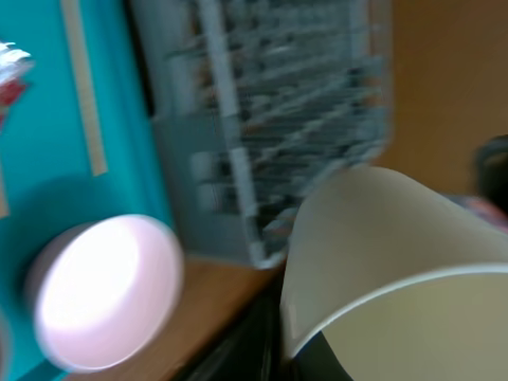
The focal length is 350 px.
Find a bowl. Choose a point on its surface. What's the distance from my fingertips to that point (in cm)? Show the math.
Where the fingertips would meet: pixel (276, 313), depth ≈ 9.5 cm
Bowl: pixel (104, 282), depth ≈ 29.4 cm
Forward = object depth − fingertip depth = 29.4 − 9.5 = 19.9 cm
Right of the fingertips ≈ -15.1 cm
Down from the fingertips ≈ 4.4 cm
Total distance = √(forward² + right² + down²) = √(19.9² + (-15.1)² + 4.4²) = 25.4 cm
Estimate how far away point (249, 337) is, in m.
0.069
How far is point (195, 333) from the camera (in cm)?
41.6
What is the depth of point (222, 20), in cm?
38.8
